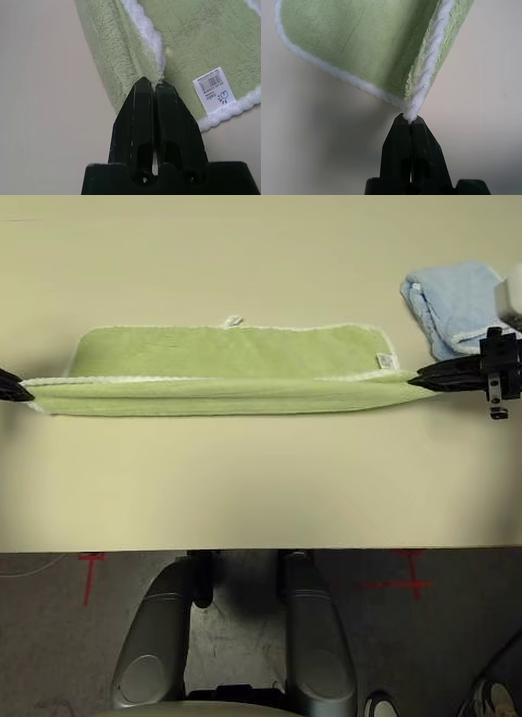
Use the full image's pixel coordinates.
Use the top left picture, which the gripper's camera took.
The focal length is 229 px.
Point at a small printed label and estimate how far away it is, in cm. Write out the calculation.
Pixel: (214, 89)
Edge pixels: (206, 73), (221, 107)
Size in the image = sqrt((221 - 206)**2 + (107 - 73)**2) = 37 px
Physical size ~ 2.7 cm
Distance = focal length * physical size / size in the image = 229 * 2.7 / 37 = 16.7 cm
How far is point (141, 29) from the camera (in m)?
0.148
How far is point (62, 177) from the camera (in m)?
0.165
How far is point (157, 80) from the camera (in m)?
0.128
